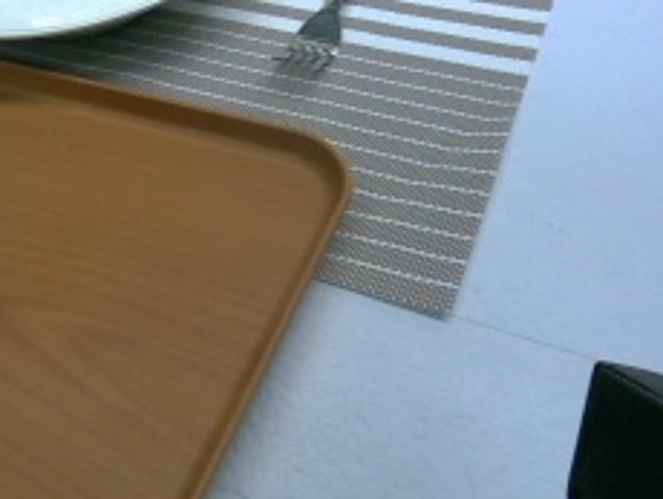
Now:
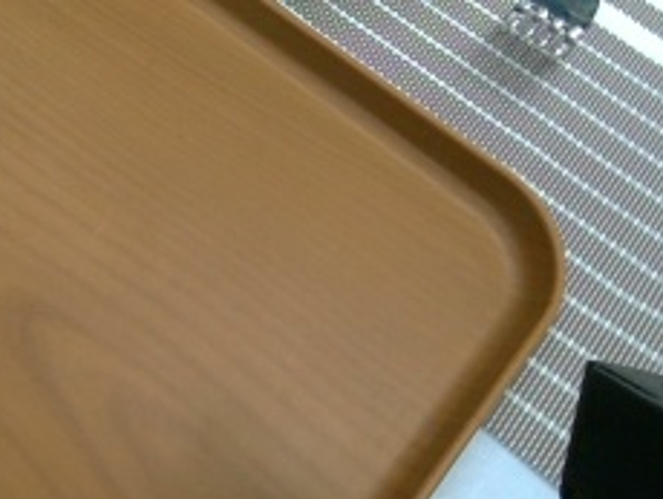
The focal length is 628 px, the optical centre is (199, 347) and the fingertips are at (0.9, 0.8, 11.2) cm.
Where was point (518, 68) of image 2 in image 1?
[299, 81]
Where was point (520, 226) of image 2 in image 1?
[319, 160]
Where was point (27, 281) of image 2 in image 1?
out of view
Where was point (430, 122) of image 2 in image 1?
[240, 120]
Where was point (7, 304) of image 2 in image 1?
out of view
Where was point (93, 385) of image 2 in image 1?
[53, 331]
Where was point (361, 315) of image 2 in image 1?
[227, 243]
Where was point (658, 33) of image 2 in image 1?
[389, 35]
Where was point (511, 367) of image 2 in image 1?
[324, 235]
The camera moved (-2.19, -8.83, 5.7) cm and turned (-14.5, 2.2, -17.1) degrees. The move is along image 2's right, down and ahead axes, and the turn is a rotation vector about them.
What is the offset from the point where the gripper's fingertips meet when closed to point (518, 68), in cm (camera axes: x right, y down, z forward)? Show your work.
Same point in image 1: (299, 81)
Lens distortion: small
With the camera's turn undone = (299, 81) rotated by (14.5, -2.2, 17.1) degrees = (397, -81)
Parallax in y = -81 − 68 = -149 px
Pixels from centre = -81 − 347 = -428 px
Depth = (focal length × move down − pixels from centre × move ahead) / parallax = (628 × (-8.83) − (-428) × 5.7) / (-149) = (-5545.24 − (-2439.6)) / (-149) = -3105.64 / (-149) = 20.8 cm
Right of the camera = (x − centre x) × depth / focal length = (518 − 199) × 20.8 / 628 = 10.6 cm
Down from the camera = (y − centre y) × depth / focal length = (68 − 347) × 20.8 / 628 = -9.2 cm
Offset = (right, down, depth) − fingertips = (10.6, -9.2, 20.8) − (0.9, 0.8, 11.2) = (9.7, -10.0, 9.6) cm
Between the fingers? no
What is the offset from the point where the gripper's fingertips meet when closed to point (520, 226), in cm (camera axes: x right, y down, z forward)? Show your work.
Same point in image 1: (319, 160)
Lens distortion: small
With the camera's turn undone = (319, 160) rotated by (14.5, -2.2, 17.1) degrees = (386, 21)
Parallax in y = 21 − 226 = -205 px
Pixels from centre = 21 − 347 = -326 px
Depth = (focal length × move down − pixels from centre × move ahead) / parallax = (628 × (-8.83) − (-326) × 5.7) / (-205) = (-5545.24 − (-1858.2)) / (-205) = -3687.04 / (-205) = 18.0 cm
Right of the camera = (x − centre x) × depth / focal length = (520 − 199) × 18.0 / 628 = 9.2 cm
Down from the camera = (y − centre y) × depth / focal length = (226 − 347) × 18.0 / 628 = -3.5 cm
Offset = (right, down, depth) − fingertips = (9.2, -3.5, 18.0) − (0.9, 0.8, 11.2) = (8.3, -4.3, 6.8) cm
Between the fingers? no
